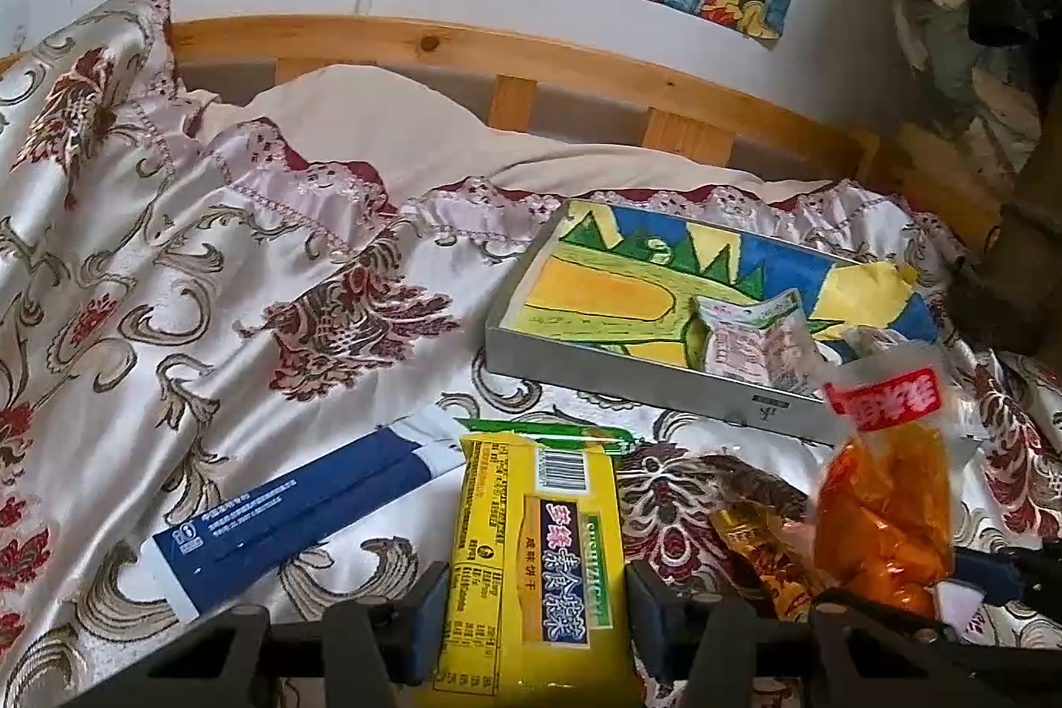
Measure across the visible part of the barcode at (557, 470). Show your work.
True span ≈ 1.6 cm
Endpoints: (536, 469), (586, 472)
Span in the image = √((586 − 536)² + (472 − 469)²) = 50 px
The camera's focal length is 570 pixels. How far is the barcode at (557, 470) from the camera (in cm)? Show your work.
Depth = focal length × true span / span in the image = 570 × 1.6 / 50 = 18.2 cm
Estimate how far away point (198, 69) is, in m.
0.475
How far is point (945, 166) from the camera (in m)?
0.554
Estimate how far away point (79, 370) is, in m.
0.217
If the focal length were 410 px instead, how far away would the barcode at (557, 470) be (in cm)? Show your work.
Depth = focal length × true span / span in the image = 410 × 1.6 / 50 = 13.1 cm
